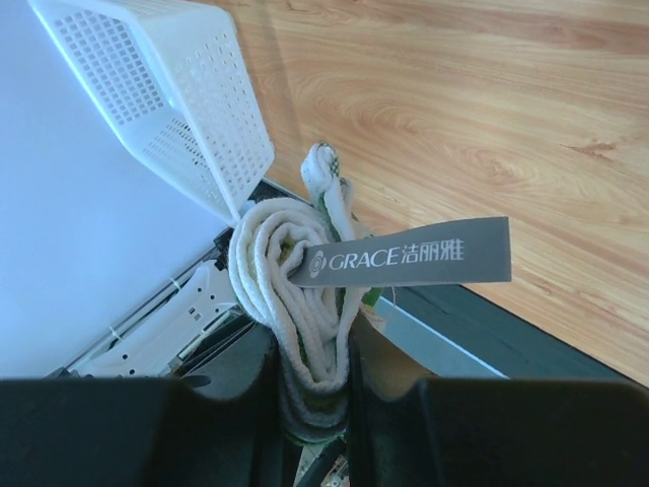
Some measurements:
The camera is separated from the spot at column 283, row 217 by 113 mm.
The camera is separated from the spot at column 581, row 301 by 315 mm.
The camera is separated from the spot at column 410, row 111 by 313 mm.
